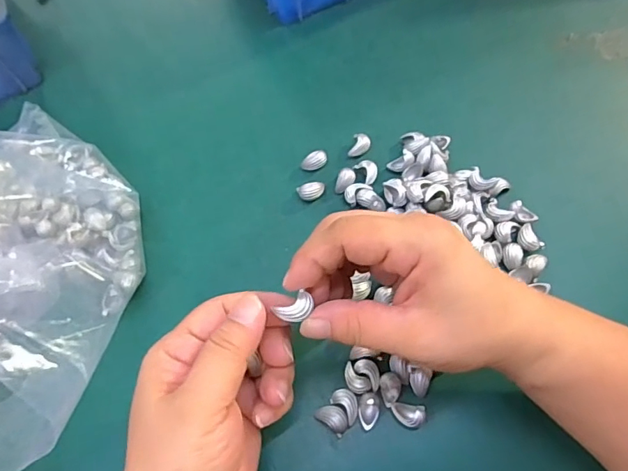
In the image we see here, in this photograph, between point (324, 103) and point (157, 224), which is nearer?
point (157, 224)

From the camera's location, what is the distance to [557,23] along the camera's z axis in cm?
40.3

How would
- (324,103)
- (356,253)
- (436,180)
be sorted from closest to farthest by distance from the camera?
(356,253)
(436,180)
(324,103)

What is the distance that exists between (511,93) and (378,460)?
289mm

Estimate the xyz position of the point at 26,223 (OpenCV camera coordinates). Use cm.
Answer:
(-18.8, -0.8, 30.8)

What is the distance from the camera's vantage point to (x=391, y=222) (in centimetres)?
21.1

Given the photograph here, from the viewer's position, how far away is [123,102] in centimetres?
39.4

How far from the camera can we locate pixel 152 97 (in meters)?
0.397

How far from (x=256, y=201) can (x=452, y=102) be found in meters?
0.176

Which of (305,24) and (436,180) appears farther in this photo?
(305,24)

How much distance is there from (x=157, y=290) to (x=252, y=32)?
249 millimetres

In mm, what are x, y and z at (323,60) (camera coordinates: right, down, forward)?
(8, -149, 400)

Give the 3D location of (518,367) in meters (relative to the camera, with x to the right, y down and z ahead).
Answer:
(0.096, 0.062, 0.224)

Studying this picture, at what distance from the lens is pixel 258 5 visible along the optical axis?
0.436 metres

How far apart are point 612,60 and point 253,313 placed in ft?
1.179

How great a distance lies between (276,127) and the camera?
14.67 inches

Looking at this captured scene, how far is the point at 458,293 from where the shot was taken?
0.205 m

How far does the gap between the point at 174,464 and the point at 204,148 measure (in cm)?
24.0

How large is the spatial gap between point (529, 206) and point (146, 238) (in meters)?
0.272

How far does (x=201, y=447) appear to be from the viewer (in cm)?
19.1

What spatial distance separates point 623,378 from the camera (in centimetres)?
21.7

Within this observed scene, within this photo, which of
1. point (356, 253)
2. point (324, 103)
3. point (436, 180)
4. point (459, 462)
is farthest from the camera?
point (324, 103)

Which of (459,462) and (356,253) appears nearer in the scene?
(356,253)
